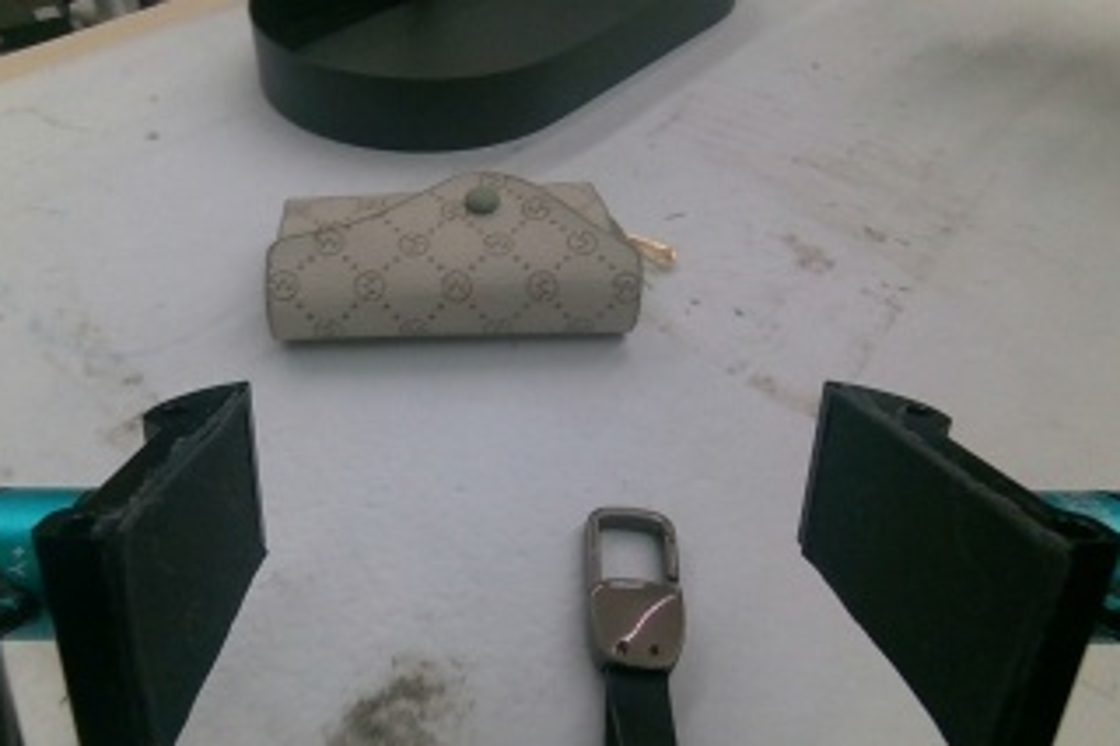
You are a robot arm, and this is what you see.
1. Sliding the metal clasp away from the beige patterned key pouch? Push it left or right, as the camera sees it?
right
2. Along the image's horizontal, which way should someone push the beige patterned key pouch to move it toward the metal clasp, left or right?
right
